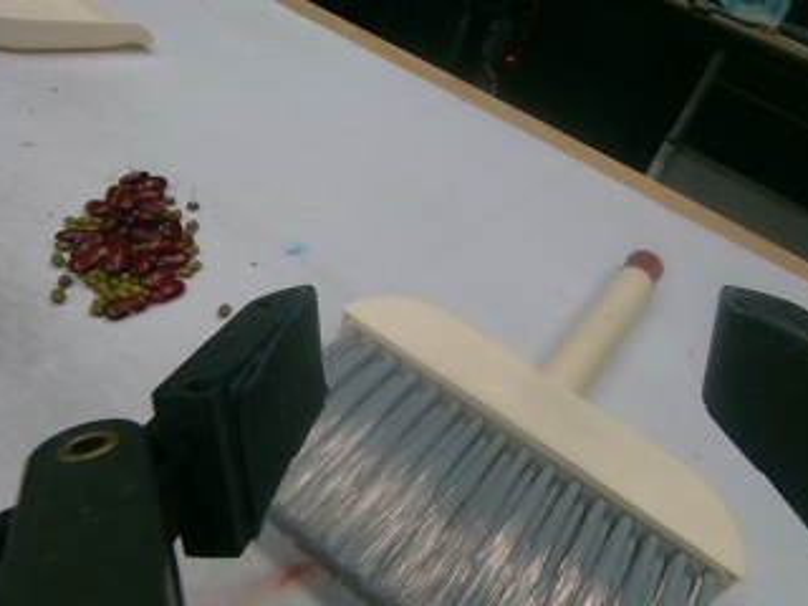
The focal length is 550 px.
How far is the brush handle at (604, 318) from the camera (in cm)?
27.5
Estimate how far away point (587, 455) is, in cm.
18.6
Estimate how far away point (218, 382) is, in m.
0.065
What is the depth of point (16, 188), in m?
0.235
